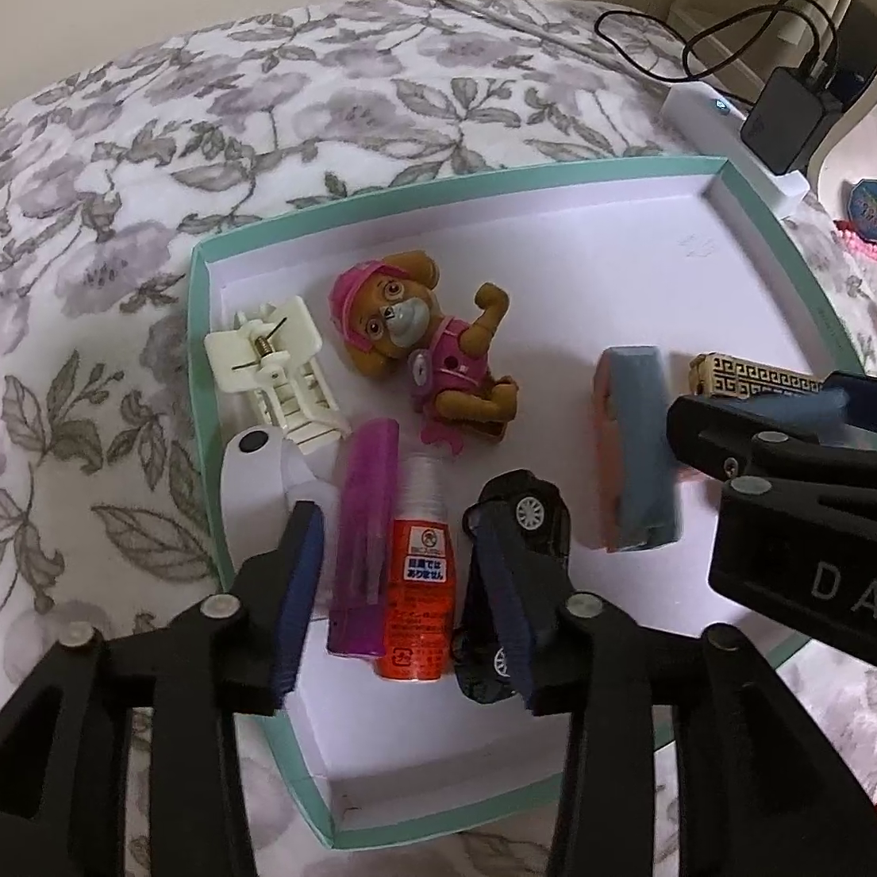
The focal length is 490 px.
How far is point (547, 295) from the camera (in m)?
0.20
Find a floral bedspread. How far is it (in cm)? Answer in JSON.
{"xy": [48, 491], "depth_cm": 17.1}
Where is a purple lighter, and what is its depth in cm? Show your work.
Position in the image: (366, 513)
Edge pixels: (337, 535), (390, 539)
Size in the image = √((390 − 337)² + (539 − 535)²) = 53 px
Actual size ≈ 1.6 cm
Depth = focal length × actual size / size in the image = 490 × 1.6 / 53 = 14.8 cm
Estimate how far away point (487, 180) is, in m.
0.20
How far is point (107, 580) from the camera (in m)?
0.16
